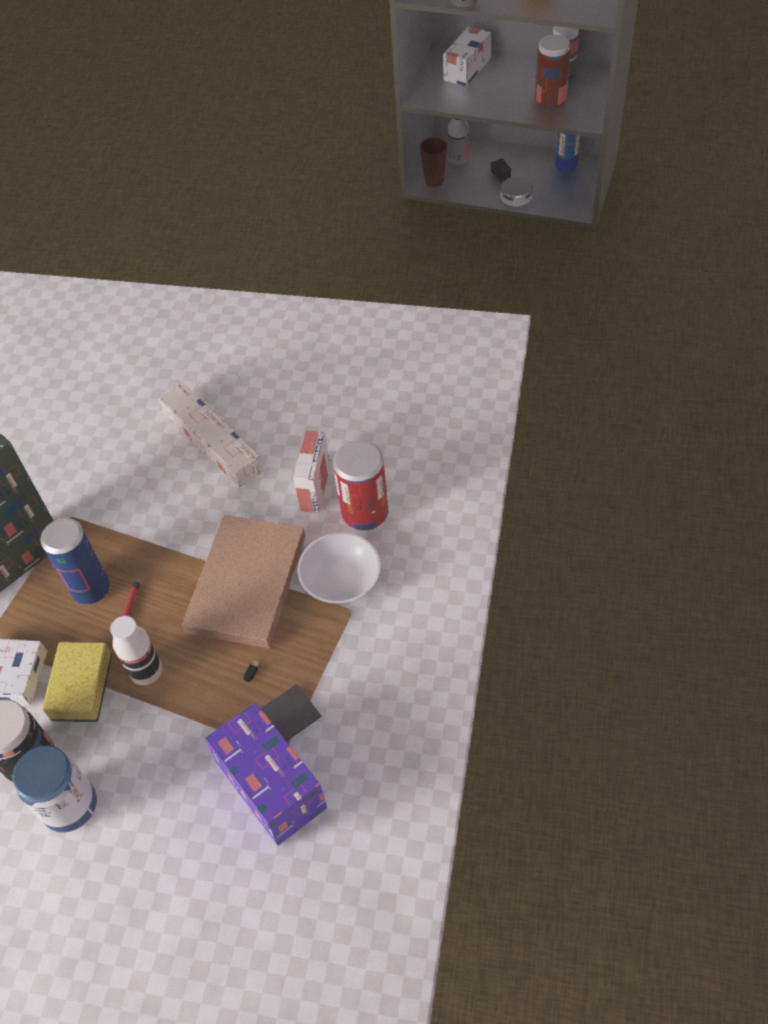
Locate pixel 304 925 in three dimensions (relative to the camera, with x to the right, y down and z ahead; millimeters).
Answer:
(-87, 454, 1190)

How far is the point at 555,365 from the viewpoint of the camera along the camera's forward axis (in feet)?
8.30

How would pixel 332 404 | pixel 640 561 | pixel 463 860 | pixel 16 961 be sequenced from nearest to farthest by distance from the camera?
pixel 16 961 < pixel 332 404 < pixel 463 860 < pixel 640 561

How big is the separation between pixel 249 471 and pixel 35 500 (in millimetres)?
293

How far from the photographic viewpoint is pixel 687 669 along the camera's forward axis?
2068 millimetres

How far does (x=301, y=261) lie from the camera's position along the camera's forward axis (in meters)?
2.79

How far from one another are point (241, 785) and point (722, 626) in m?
1.23

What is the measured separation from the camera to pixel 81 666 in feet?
4.43

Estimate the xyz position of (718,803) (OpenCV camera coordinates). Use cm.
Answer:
(59.2, 51.6, 191.7)

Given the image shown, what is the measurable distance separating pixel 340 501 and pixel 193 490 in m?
0.23

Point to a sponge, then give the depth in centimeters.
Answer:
[77,682], 133.9 centimeters

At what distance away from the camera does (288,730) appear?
1.32 meters

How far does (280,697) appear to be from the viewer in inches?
52.81

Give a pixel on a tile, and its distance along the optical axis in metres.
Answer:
(291, 712), 1.329 metres

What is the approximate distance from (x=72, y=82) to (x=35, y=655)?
2.50 meters

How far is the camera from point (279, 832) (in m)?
1.22

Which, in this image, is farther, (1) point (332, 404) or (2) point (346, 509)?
(1) point (332, 404)

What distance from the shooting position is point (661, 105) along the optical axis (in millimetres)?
3067

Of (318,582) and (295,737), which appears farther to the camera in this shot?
(318,582)
